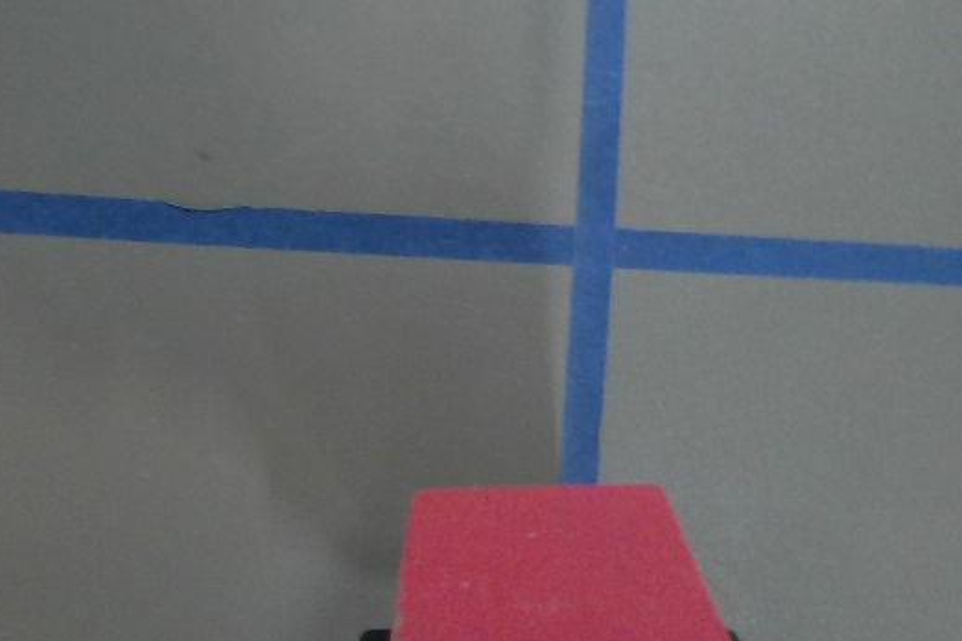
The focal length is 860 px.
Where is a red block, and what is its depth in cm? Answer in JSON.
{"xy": [551, 566], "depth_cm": 14.4}
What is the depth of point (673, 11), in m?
0.217
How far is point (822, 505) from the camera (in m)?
0.221
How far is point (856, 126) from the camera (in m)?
0.221
